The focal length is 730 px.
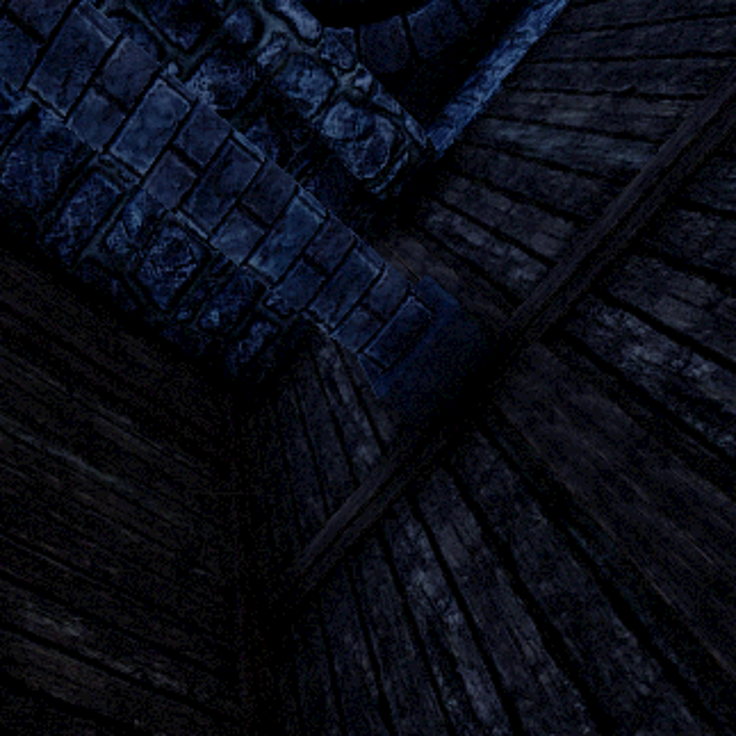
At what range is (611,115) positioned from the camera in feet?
13.0

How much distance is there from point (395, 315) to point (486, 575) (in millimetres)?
1212

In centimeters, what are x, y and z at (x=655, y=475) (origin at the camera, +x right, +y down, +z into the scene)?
(87, 33, 216)

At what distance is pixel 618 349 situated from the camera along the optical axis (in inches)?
108

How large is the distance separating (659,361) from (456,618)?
1.14m

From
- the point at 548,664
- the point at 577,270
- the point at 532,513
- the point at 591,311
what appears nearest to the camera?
the point at 548,664

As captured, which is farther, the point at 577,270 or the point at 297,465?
the point at 297,465

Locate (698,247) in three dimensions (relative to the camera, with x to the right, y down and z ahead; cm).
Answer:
(122, -42, 274)

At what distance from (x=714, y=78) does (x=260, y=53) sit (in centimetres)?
294

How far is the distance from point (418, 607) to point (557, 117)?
3.13 m

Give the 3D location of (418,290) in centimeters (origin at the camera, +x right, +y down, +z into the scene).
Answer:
(23, -32, 333)

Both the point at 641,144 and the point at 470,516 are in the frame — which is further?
the point at 641,144

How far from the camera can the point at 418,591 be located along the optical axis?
9.10ft

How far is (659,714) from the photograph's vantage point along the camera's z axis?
66.3 inches

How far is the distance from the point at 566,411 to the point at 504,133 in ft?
9.64

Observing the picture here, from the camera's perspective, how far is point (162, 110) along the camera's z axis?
2.80 m

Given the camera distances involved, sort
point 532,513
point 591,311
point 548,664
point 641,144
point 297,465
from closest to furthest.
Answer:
point 548,664 → point 532,513 → point 591,311 → point 641,144 → point 297,465

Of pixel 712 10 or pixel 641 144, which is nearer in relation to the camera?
pixel 641 144

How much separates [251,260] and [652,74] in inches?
91.2

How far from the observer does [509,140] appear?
496cm

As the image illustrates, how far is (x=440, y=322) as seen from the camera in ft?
10.4

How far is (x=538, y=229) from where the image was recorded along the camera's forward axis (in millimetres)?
3839

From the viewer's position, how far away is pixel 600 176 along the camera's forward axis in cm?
368
